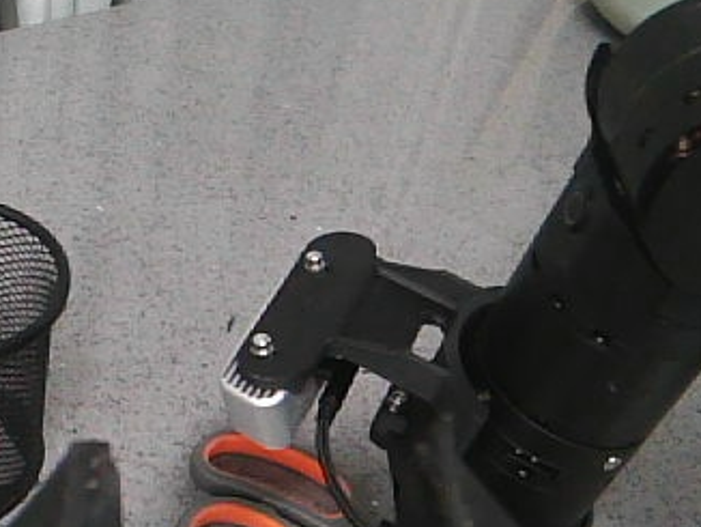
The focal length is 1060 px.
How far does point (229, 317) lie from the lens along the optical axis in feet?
1.691

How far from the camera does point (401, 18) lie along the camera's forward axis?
0.827m

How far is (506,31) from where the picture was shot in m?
0.854

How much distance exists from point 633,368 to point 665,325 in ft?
0.054

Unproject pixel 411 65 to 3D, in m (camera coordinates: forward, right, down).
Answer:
(0.770, 0.044, -0.144)

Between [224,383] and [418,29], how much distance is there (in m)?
0.558

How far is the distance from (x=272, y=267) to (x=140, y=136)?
13.0 cm

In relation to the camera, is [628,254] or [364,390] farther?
[364,390]

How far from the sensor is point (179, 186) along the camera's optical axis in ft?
1.933

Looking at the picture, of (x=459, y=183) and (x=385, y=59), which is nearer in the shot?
(x=459, y=183)

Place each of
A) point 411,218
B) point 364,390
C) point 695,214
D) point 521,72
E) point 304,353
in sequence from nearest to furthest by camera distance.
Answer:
point 695,214, point 304,353, point 364,390, point 411,218, point 521,72

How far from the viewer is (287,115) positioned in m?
0.675

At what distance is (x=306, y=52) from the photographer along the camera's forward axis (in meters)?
0.746

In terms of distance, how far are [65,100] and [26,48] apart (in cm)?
6.2

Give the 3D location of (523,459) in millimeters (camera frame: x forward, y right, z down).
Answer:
(306, 48, 55)

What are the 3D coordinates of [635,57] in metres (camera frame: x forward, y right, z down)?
(0.276, 0.072, -0.053)

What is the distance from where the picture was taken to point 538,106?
2.507 ft

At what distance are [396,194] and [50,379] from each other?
0.255m

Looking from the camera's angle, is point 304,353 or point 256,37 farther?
point 256,37

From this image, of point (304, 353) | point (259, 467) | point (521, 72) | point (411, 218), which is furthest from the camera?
point (521, 72)

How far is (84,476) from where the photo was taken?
0.099 metres

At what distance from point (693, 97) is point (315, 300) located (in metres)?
0.130

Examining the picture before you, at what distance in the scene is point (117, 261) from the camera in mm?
528
